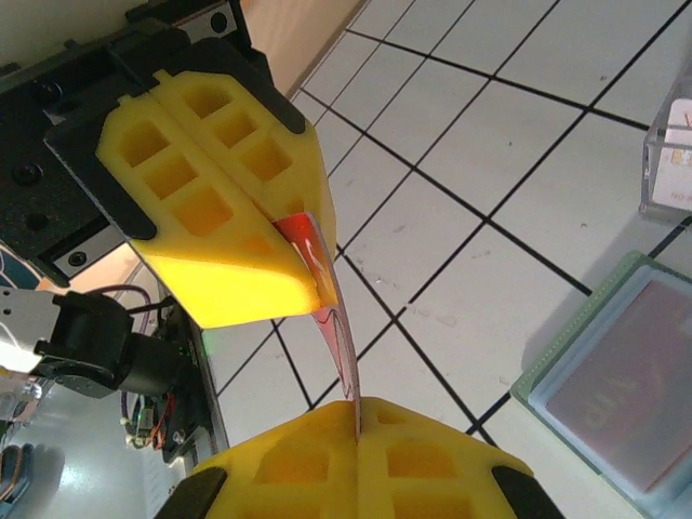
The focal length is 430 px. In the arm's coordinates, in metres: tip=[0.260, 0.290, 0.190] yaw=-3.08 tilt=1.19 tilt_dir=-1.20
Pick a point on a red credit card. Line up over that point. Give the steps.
Red credit card: pixel (298, 229)
Spot straight below the gripper: (580, 499)
Offset right in the image ≈ 0.007 m, ignoring height (the point only appears left of the landing spot because of the viewpoint)
Offset up in the image ≈ 0.032 m
Image right, in the arm's axes = (cos(yaw), sin(yaw)) = (cos(-3.08), sin(-3.08)) = (-0.998, -0.062)
Image up, in the arm's axes = (-sin(yaw), cos(yaw)) = (0.062, -0.998)
Move = offset right * image right + offset up * image up = 0.007 * (-0.998, -0.062) + 0.032 * (0.062, -0.998) = (-0.005, -0.032) m
Target = tip + move = (0.260, 0.290) + (-0.005, -0.032) = (0.255, 0.258) m
Distance to move = sqrt((-0.005)^2 + (-0.032)^2) = 0.032 m
Already lined up (within 0.02 m)? 0.032 >= 0.02, so no
